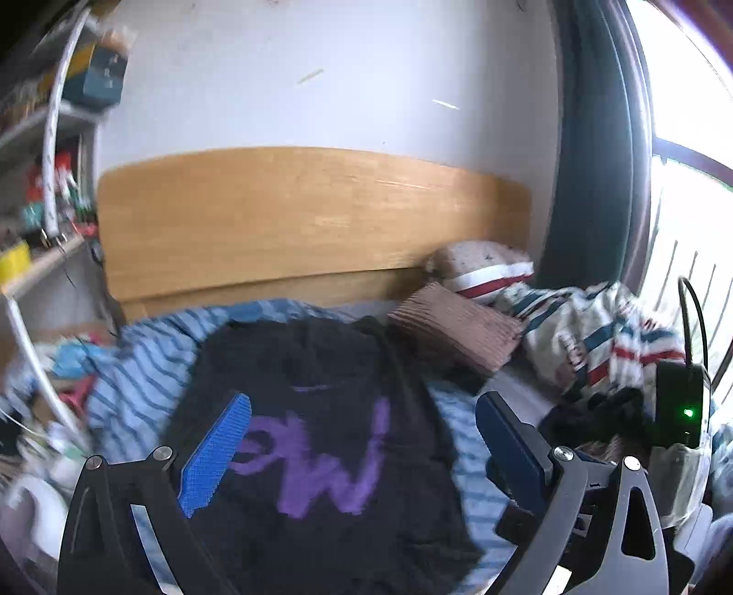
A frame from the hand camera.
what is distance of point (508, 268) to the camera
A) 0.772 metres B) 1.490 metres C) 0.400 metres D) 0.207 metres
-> A
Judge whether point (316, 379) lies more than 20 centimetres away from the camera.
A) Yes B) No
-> A
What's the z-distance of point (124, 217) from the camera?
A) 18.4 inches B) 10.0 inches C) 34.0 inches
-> A
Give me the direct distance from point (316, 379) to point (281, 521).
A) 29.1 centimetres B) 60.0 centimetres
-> A
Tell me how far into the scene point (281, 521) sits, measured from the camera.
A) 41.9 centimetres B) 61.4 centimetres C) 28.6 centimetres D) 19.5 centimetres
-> C
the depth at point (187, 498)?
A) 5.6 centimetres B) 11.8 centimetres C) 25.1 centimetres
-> A
